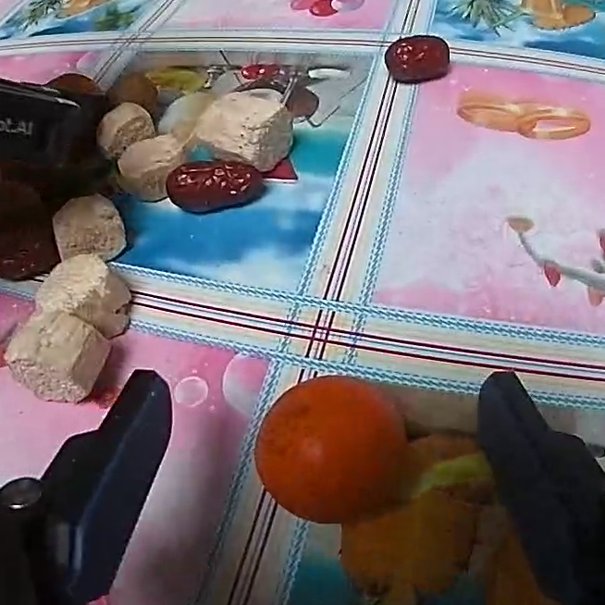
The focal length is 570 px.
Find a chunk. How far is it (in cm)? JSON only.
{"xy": [55, 353], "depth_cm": 13.8}
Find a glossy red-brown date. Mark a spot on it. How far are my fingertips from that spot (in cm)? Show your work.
Where the fingertips would meet: at (329, 387), depth ~ 12.9 cm
Glossy red-brown date: at (204, 186), depth ~ 19.0 cm
Forward = object depth - fingertip depth = 19.0 - 12.9 = 6.1 cm
Right of the fingertips ~ -4.2 cm
Down from the fingertips ~ -5.1 cm
Straight-line distance = sqrt(forward**2 + right**2 + down**2) = sqrt(6.1**2 + (-4.2)**2 + (-5.1)**2) = 9.0 cm
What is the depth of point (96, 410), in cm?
14.9
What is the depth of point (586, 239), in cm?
17.3
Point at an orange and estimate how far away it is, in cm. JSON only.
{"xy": [328, 445], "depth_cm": 11.0}
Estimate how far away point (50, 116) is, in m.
0.15
